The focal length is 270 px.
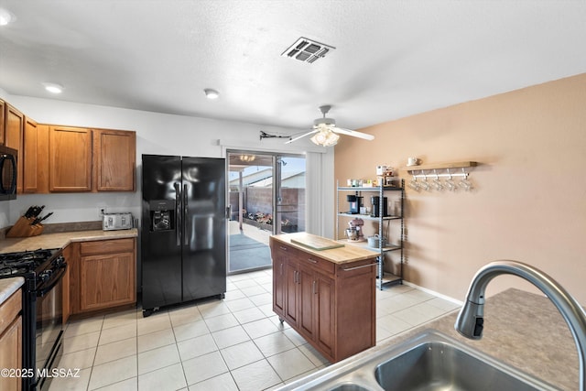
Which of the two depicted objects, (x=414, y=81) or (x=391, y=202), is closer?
(x=414, y=81)

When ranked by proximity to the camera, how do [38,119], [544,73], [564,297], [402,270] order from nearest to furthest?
[564,297] < [544,73] < [38,119] < [402,270]

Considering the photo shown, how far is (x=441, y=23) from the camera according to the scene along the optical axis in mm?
1803

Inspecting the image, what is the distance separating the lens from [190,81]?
2.79 m

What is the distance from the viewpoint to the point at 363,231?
15.8ft

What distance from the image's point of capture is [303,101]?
3383mm

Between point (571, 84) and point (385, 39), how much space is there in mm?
2033

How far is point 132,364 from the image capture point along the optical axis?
229cm

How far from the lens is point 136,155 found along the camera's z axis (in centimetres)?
376

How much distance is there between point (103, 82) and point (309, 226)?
3703 mm

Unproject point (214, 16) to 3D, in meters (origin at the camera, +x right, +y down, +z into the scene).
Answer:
(-0.51, -1.15, 1.76)

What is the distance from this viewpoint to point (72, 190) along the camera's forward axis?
10.6 ft

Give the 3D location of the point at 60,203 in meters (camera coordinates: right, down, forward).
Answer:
(-2.90, 0.10, 3.40)

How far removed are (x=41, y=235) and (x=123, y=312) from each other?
1285mm

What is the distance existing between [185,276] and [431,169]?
3.50m

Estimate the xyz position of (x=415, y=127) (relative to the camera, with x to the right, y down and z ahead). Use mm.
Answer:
(1759, -975, 3920)

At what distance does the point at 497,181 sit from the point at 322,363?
2690 mm

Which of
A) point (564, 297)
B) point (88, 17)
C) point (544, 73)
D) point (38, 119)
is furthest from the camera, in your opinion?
point (38, 119)

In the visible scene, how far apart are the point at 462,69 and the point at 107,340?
4202 mm

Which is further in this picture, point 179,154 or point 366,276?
point 179,154

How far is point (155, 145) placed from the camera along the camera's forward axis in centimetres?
388

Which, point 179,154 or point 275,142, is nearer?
point 179,154

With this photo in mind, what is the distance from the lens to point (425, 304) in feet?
11.3
